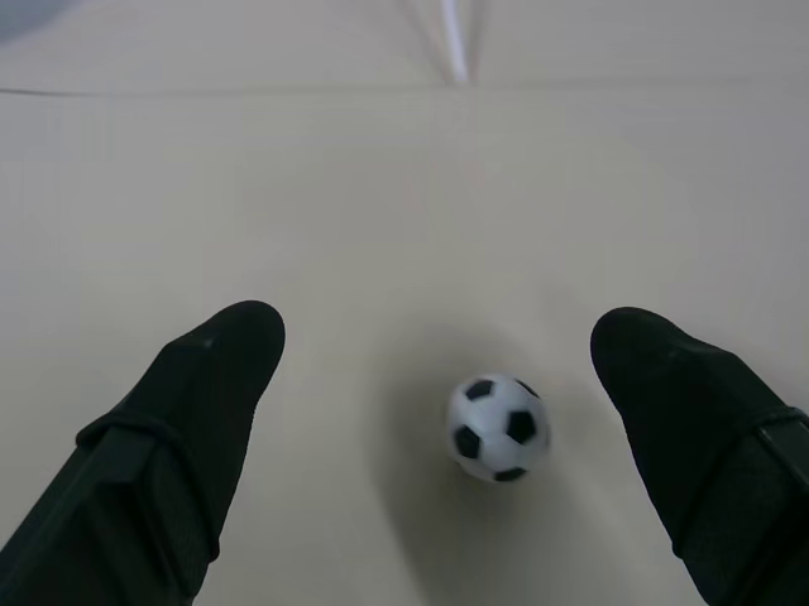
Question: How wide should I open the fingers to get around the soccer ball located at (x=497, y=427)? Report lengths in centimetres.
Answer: 2.4 cm, roughly.

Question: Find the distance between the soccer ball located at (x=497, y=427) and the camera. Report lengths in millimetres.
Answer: Close to 113 mm.

